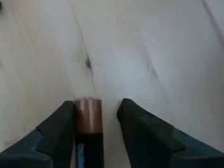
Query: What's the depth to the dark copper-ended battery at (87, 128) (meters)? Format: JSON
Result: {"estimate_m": 0.092}
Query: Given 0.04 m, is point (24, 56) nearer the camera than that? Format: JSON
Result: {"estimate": false}
